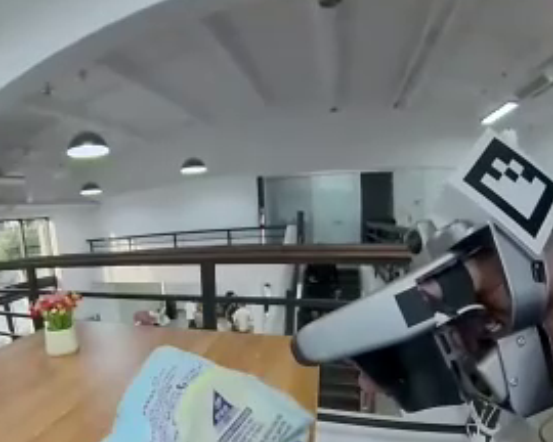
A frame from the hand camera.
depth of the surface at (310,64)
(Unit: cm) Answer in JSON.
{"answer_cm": 508.3}
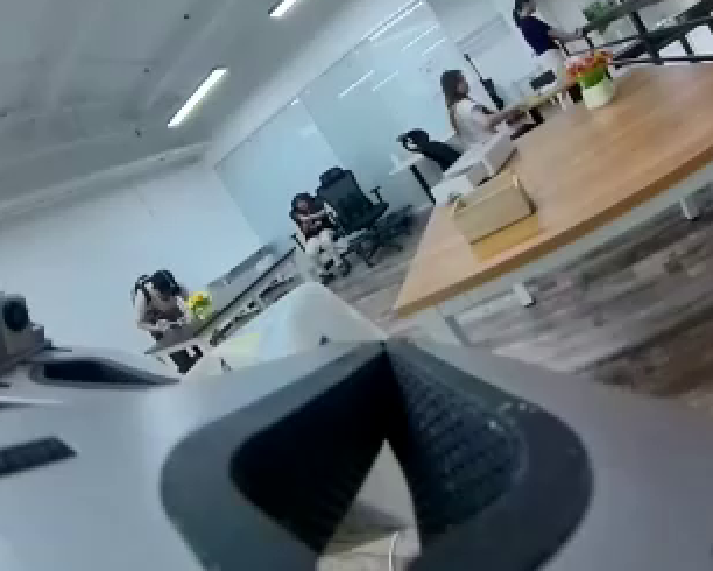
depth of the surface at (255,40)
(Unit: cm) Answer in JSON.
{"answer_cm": 410.1}
